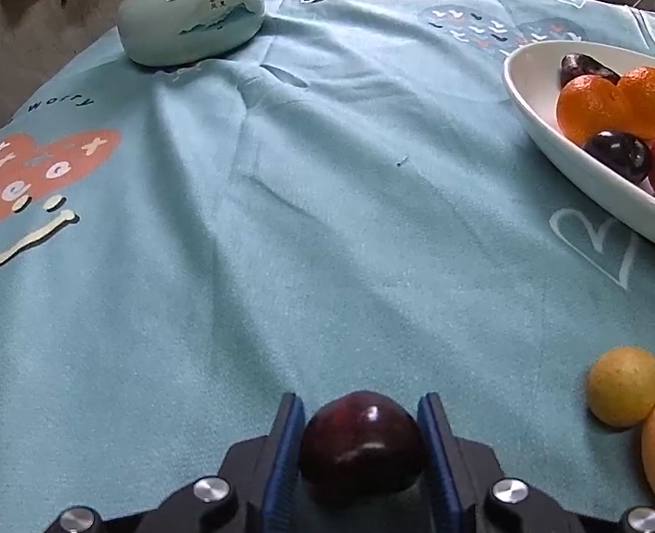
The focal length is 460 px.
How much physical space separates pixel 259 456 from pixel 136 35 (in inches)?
14.49

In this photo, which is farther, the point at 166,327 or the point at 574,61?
the point at 574,61

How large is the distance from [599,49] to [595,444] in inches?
11.88

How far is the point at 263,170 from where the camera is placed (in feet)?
0.713

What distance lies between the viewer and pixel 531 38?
1.178 ft

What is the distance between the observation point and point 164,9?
31.0 centimetres

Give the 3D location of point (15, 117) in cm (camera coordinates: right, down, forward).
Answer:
(-27.4, -13.2, 31.3)

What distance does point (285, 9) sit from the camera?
41.6 centimetres

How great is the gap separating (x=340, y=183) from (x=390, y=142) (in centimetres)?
4.3

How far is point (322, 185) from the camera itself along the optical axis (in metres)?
0.206

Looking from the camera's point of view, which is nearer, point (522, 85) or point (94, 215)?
point (94, 215)

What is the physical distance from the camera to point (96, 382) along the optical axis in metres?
0.139

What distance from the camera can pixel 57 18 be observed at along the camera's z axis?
0.869 m

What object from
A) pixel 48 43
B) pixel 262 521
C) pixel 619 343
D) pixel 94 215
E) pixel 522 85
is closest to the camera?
pixel 262 521

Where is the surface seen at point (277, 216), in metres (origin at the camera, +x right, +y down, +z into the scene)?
(-0.021, -0.021, 0.192)

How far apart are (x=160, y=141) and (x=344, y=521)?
221 mm

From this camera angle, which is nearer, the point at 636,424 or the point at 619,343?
the point at 636,424

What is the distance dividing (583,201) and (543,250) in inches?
1.82

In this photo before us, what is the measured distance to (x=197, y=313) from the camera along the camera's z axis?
0.158 metres

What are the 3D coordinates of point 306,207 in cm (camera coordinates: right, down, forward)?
(-0.9, -2.5, 19.6)

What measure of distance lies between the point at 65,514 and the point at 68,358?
0.310ft

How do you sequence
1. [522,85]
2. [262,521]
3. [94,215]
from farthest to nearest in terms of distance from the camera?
[522,85] → [94,215] → [262,521]

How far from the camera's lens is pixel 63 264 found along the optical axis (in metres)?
0.181
